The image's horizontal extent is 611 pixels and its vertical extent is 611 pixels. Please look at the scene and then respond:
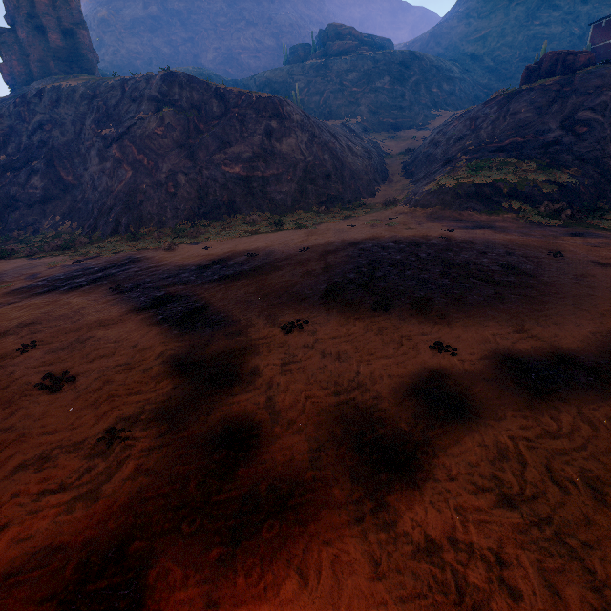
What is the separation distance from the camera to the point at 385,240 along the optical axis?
15.3 metres

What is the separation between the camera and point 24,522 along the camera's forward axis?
12.9 ft

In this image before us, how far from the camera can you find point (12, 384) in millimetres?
6805

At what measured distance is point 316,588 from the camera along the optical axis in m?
3.06

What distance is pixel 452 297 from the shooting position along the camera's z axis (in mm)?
8758

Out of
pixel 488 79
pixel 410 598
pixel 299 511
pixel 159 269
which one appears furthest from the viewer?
pixel 488 79

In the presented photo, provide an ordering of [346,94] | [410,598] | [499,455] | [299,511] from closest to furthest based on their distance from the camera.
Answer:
1. [410,598]
2. [299,511]
3. [499,455]
4. [346,94]

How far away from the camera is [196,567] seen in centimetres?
332

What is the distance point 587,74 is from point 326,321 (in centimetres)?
2864

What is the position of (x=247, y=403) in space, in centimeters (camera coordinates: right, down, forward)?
(-105, 179, 557)

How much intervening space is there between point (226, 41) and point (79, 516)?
95.5 metres

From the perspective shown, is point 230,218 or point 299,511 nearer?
point 299,511

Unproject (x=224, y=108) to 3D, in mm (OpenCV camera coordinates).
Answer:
(-7291, -17817, 27609)

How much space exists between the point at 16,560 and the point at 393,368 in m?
5.86

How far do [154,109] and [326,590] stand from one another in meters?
36.0

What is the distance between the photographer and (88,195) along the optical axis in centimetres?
2636

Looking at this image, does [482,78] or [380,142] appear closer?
[380,142]

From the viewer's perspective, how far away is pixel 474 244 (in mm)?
13188

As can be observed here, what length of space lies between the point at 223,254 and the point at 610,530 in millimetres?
15233

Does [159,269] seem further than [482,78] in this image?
No

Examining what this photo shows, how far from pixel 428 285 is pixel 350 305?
277 centimetres

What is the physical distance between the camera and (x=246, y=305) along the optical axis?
9.52 metres

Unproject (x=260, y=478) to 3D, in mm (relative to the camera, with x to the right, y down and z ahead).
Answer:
(-623, 2380, 4195)
